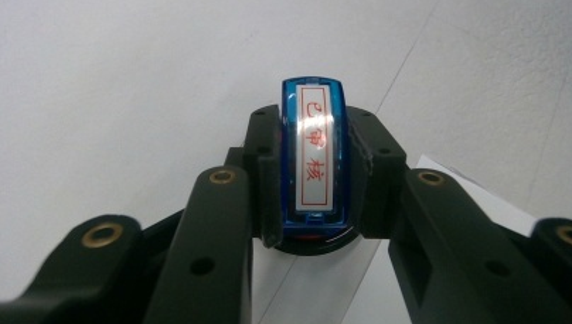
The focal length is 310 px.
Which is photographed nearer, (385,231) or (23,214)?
(385,231)

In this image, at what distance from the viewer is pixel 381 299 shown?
0.454 ft

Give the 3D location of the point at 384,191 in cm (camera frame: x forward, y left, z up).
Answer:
(8.7, -2.8, -0.8)

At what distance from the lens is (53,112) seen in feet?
0.519

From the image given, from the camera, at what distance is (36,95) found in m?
0.161

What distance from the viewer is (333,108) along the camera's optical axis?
104mm

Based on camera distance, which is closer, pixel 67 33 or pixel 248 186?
pixel 248 186

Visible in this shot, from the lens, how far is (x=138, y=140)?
156mm

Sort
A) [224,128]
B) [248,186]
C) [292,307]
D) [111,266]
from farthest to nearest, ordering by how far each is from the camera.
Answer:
1. [224,128]
2. [292,307]
3. [248,186]
4. [111,266]

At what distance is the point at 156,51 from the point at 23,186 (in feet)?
0.309

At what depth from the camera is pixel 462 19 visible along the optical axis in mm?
198

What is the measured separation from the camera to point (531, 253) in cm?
6.4

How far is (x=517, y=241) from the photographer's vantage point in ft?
0.224

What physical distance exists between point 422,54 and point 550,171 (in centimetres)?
9.6

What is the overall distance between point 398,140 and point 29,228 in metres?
0.184

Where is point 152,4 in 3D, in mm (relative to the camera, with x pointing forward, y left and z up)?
(185, 81, 95)

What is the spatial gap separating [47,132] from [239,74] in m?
0.102

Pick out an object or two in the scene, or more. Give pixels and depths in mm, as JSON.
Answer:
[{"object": "stamp", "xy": [313, 156], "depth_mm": 101}]
